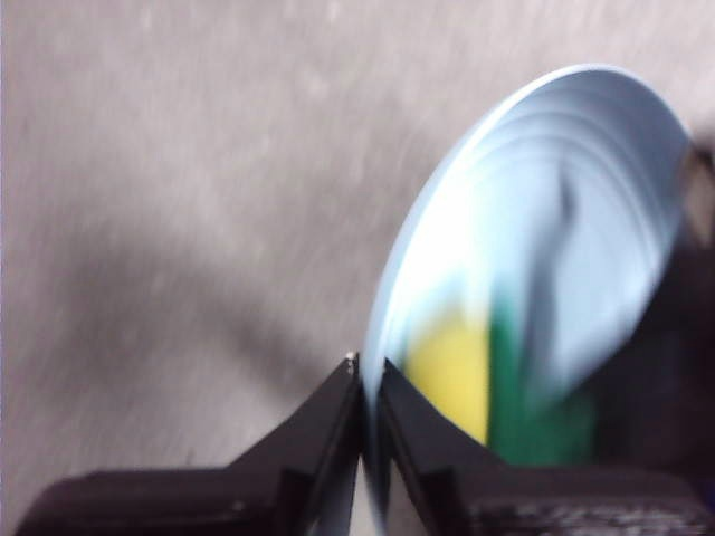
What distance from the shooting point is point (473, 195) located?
6.37 inches

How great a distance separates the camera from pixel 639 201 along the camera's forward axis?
20.9 cm

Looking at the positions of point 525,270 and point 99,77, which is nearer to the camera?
point 525,270

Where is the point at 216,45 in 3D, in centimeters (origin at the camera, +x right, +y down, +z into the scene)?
(-12.3, -18.4, 41.8)

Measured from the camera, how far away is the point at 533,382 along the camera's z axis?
18.8cm

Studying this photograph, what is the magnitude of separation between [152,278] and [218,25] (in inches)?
9.30

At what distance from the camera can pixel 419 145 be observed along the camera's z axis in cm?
43.3

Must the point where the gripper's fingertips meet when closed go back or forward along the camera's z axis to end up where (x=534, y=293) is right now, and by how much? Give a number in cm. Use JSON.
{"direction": "forward", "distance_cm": 5.5}

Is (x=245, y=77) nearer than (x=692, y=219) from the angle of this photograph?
No

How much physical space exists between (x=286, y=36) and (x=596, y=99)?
33.6 centimetres

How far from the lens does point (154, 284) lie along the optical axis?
0.320 meters

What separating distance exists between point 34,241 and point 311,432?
0.983ft

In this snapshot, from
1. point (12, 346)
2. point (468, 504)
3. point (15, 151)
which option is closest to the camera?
point (468, 504)

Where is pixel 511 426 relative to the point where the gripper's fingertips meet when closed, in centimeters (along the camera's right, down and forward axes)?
(5.1, 2.8, 4.4)

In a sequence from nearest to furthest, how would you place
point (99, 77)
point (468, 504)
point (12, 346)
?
point (468, 504) < point (12, 346) < point (99, 77)

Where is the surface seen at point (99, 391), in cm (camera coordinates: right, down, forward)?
(-14.8, 6.9, 28.5)

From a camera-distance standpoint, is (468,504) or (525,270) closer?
(468,504)

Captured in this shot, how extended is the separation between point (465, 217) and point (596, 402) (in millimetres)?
94

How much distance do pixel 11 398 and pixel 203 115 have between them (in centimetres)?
22.8

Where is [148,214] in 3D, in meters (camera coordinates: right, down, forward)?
(-0.146, -0.036, 0.340)

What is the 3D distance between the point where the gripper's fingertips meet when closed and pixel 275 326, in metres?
0.204

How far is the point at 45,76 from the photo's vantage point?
364 mm

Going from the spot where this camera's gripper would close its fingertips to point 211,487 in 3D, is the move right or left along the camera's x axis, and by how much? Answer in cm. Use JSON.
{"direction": "left", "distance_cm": 1.6}

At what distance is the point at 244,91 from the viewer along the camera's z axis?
40.7 cm

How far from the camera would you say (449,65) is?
1.589 feet

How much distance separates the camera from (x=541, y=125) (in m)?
0.171

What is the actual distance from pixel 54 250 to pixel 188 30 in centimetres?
21.5
